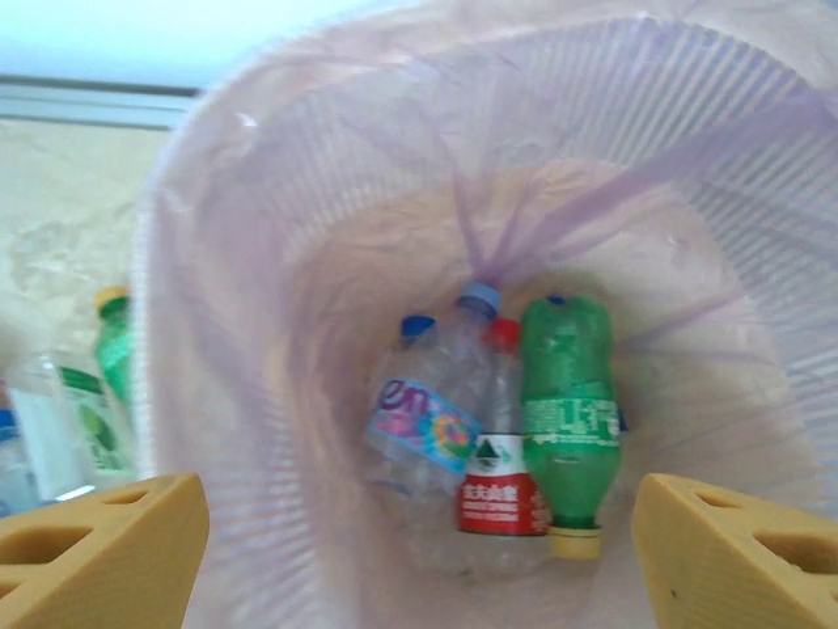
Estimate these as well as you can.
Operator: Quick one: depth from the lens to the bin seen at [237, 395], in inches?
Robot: 6.9 in
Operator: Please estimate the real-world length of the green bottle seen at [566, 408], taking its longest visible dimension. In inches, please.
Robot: 5.8 in
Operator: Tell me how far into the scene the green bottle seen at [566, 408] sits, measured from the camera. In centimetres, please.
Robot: 31.1 cm
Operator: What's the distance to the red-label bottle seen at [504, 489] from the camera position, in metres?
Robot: 0.342 m
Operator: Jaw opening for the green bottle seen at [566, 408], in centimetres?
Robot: 6.0 cm
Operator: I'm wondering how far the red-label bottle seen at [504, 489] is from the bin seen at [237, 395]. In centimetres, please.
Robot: 22.5 cm
